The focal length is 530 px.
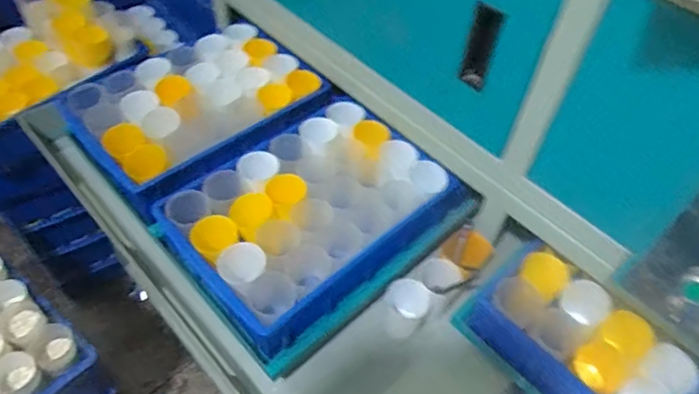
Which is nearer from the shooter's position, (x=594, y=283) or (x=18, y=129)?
(x=594, y=283)

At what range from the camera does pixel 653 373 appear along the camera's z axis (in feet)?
2.22

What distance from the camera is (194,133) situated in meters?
1.04

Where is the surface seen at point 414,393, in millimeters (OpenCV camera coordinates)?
(98, 294, 797)

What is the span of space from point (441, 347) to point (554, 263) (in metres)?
0.22

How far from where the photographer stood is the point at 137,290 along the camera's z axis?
156.1cm

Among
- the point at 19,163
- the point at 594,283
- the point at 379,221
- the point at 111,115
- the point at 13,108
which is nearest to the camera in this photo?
the point at 594,283

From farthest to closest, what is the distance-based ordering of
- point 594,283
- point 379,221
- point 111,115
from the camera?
point 111,115 > point 379,221 > point 594,283

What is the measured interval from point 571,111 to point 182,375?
1.15 m

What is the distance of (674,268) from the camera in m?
0.55

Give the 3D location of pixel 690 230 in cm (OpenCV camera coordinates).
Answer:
(34.4, 3.3, 52.7)

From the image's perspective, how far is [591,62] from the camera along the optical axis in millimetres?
575

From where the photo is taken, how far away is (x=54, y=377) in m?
0.91

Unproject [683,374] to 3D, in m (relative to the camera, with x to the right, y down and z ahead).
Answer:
(0.420, 0.223, 0.662)

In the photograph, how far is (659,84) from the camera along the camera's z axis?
551mm

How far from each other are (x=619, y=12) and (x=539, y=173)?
238 mm

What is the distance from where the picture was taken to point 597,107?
611 millimetres

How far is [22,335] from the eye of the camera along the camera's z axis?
905 millimetres

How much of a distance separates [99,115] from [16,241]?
64.3 centimetres

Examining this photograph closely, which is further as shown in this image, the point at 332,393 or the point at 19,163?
the point at 19,163

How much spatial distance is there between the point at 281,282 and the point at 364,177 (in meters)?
0.25

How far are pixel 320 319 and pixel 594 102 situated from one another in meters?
0.48

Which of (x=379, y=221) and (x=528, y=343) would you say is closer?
(x=528, y=343)
